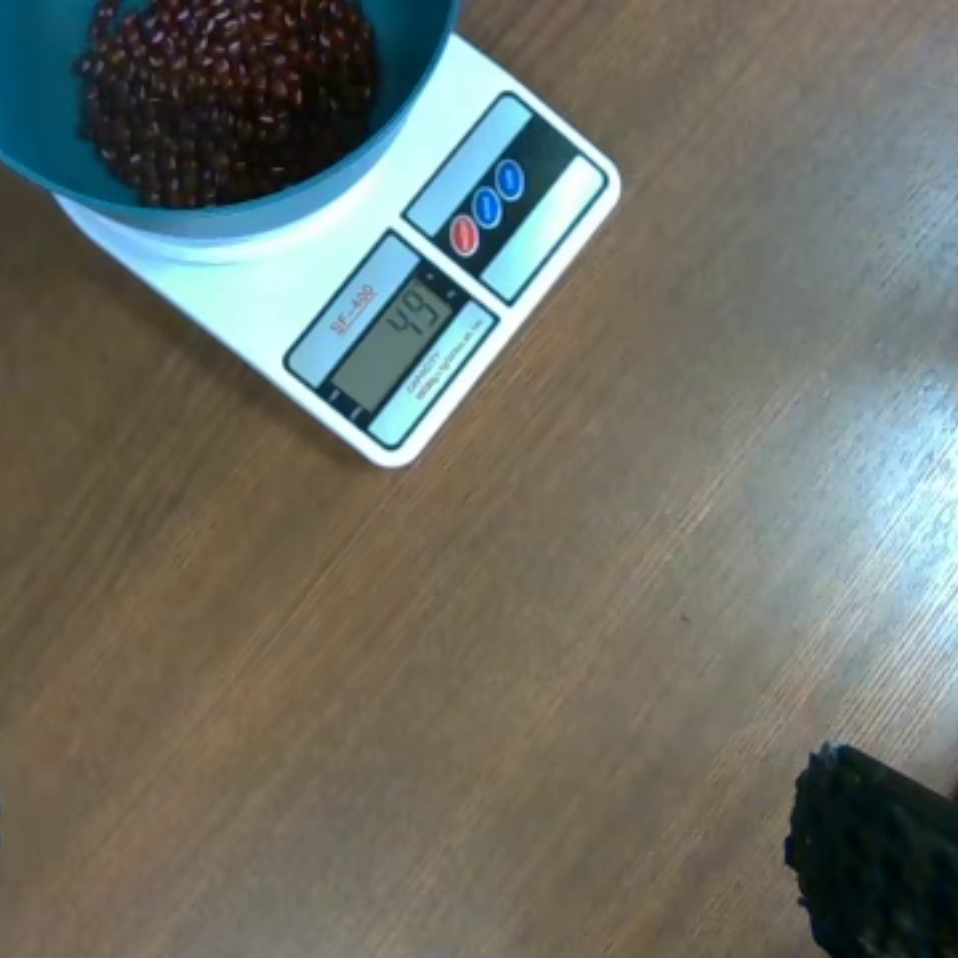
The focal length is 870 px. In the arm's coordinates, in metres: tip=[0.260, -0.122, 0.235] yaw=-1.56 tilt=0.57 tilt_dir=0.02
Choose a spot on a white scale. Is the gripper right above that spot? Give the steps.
White scale: at (368, 302)
Going straight down, the gripper lands at: (407, 640)
Gap right in the image ≈ -0.016 m
Gap up in the image ≈ 0.129 m
Image right, in the arm's axes = (cos(yaw), sin(yaw)) = (cos(-1.56), sin(-1.56)) = (0.011, -1.000)
Image up, in the arm's axes = (-sin(yaw), cos(yaw)) = (1.000, 0.011)
Move = gap right * image right + gap up * image up = -0.016 * (0.011, -1.000) + 0.129 * (1.000, 0.011) = (0.129, 0.017) m
New position = tip + move = (0.260, -0.122) + (0.129, 0.017) = (0.389, -0.105) m
Length of the move = sqrt(0.129^2 + 0.017^2) = 0.130 m
Lined up (within 0.02 m)? 0.130 >= 0.02, so no
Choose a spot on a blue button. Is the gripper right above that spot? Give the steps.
Blue button: at (509, 174)
Going straight down, the gripper lands at: (407, 640)
Gap right in the image ≈ 0.039 m
Gap up in the image ≈ 0.182 m
Image right, in the arm's axes = (cos(yaw), sin(yaw)) = (cos(-1.56), sin(-1.56)) = (0.011, -1.000)
Image up, in the arm's axes = (-sin(yaw), cos(yaw)) = (1.000, 0.011)
Move = gap right * image right + gap up * image up = 0.039 * (0.011, -1.000) + 0.182 * (1.000, 0.011) = (0.182, -0.037) m
New position = tip + move = (0.260, -0.122) + (0.182, -0.037) = (0.442, -0.159) m
Length of the move = sqrt(0.182^2 + (-0.037)^2) = 0.186 m
Lined up (within 0.02 m)? 0.186 >= 0.02, so no
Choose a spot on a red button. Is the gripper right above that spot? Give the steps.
Red button: at (464, 230)
Going straight down, the gripper lands at: (407, 640)
Gap right in the image ≈ 0.021 m
Gap up in the image ≈ 0.159 m
Image right, in the arm's axes = (cos(yaw), sin(yaw)) = (cos(-1.56), sin(-1.56)) = (0.011, -1.000)
Image up, in the arm's axes = (-sin(yaw), cos(yaw)) = (1.000, 0.011)
Move = gap right * image right + gap up * image up = 0.021 * (0.011, -1.000) + 0.159 * (1.000, 0.011) = (0.159, -0.019) m
New position = tip + move = (0.260, -0.122) + (0.159, -0.019) = (0.419, -0.141) m
Length of the move = sqrt(0.159^2 + (-0.019)^2) = 0.160 m
Lined up (within 0.02 m)? 0.160 >= 0.02, so no
